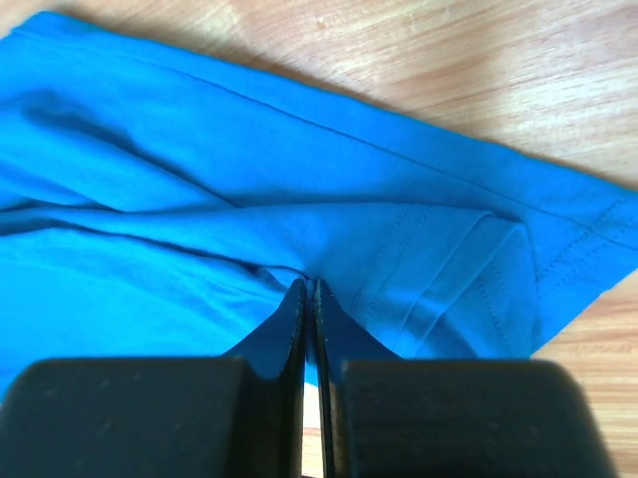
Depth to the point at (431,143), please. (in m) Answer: roughly 0.122 m
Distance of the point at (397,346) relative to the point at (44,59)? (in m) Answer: roughly 0.175 m
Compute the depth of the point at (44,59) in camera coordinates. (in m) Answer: roughly 0.143 m
